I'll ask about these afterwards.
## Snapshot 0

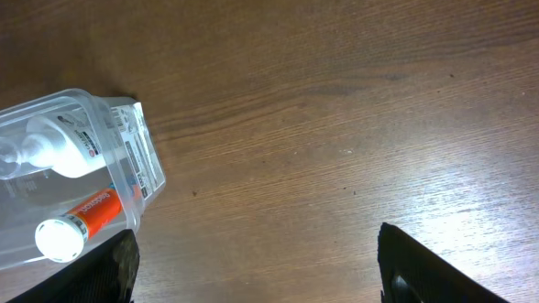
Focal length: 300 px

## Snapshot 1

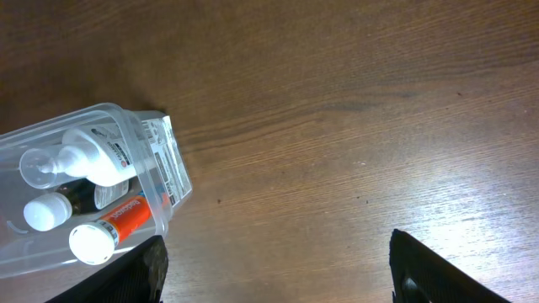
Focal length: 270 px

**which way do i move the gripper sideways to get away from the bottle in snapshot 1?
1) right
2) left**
1

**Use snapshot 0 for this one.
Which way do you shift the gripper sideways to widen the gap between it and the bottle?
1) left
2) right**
2

